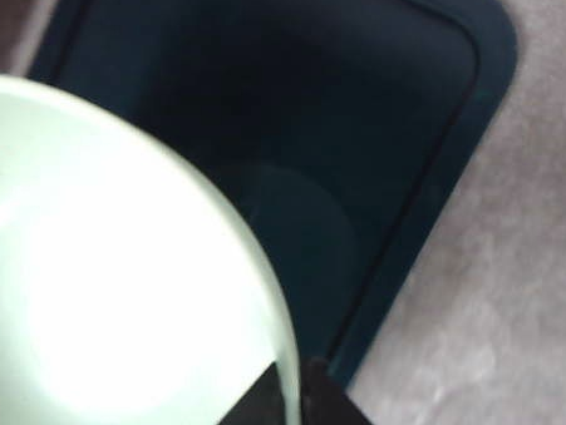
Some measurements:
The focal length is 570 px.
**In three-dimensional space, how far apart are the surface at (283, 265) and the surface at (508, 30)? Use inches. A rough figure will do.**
Roughly 4 inches in a straight line.

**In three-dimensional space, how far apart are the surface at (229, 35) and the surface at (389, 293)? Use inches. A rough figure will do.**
Roughly 4 inches in a straight line.

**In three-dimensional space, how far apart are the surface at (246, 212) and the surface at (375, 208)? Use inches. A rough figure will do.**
Roughly 2 inches in a straight line.

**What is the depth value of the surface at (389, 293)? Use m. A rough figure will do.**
Roughly 0.20 metres from the viewpoint.

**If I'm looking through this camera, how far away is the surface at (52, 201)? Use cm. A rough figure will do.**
I'd estimate 15 centimetres.

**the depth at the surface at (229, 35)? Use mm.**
Approximately 210 millimetres.

